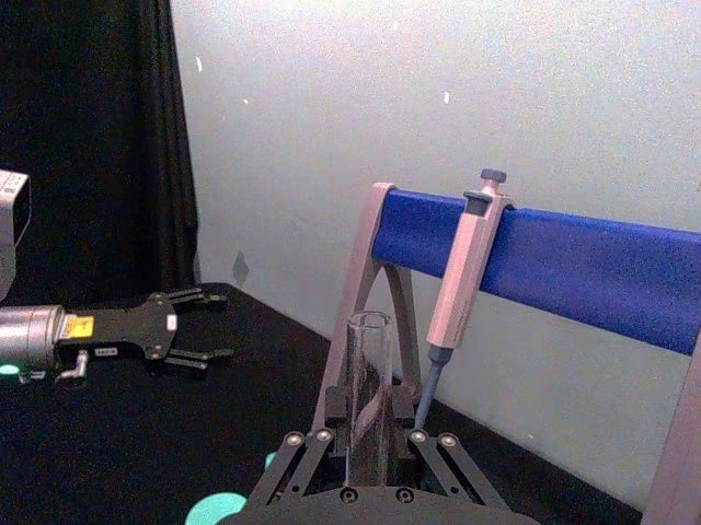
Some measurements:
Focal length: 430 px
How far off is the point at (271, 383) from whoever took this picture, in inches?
22.2 inches
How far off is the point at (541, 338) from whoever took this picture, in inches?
17.0 inches
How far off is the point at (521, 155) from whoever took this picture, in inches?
16.6 inches
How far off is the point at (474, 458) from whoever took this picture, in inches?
17.4 inches
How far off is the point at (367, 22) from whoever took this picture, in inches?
21.1 inches
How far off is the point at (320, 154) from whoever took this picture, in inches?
25.4 inches
